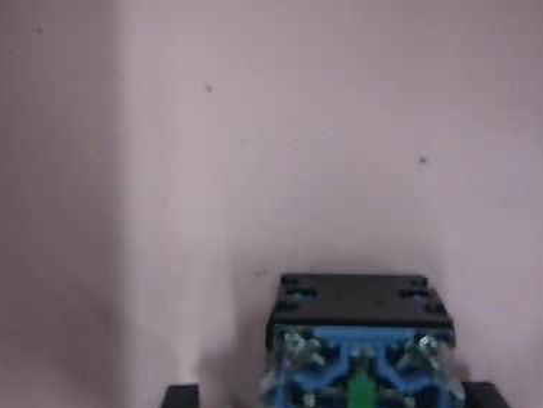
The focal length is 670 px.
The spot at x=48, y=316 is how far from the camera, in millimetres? Roughly 152 millimetres.
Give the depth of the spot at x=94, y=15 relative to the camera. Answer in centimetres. Around 13.7 centimetres.
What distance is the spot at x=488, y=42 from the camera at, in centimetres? About 13.5 centimetres.
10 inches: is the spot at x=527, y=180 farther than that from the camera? no
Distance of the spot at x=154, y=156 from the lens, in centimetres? Maybe 14.4 centimetres.
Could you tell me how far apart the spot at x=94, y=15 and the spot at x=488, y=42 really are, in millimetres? Around 81 millimetres, point to point.
